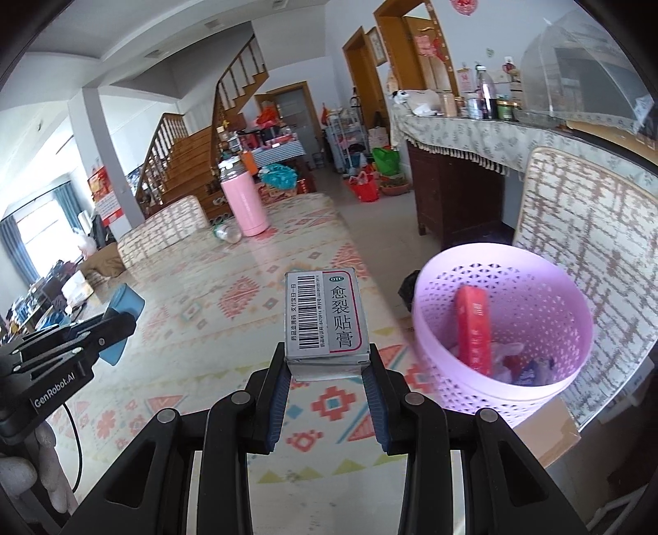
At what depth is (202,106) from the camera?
12.843 ft

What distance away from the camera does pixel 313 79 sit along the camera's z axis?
3.609 metres

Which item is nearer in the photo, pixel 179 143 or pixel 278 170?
pixel 278 170

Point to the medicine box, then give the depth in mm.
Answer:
(323,319), 105 mm

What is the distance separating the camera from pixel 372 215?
2274 millimetres

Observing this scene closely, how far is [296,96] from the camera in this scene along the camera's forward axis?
12.690ft

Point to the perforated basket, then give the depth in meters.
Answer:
(506, 395), 0.140 meters

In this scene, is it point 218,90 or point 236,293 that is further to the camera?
point 218,90

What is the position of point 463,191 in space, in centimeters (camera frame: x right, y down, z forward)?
(82.4, -55.1, 126.4)

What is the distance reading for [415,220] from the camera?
6.533 feet

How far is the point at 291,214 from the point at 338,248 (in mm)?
248

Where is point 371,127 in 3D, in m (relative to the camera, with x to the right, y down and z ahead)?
(0.711, -2.385, 3.273)

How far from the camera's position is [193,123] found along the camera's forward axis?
13.529 feet

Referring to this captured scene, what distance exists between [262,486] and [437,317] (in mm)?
291

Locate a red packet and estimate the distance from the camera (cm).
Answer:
(473, 325), 27.0 cm

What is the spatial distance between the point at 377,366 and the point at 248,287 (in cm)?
32.2

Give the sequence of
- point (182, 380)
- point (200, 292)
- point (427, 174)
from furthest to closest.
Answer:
point (427, 174)
point (200, 292)
point (182, 380)

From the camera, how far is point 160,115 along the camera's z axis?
3.762m

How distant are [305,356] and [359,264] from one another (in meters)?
0.268

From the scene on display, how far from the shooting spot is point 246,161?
254.2 centimetres
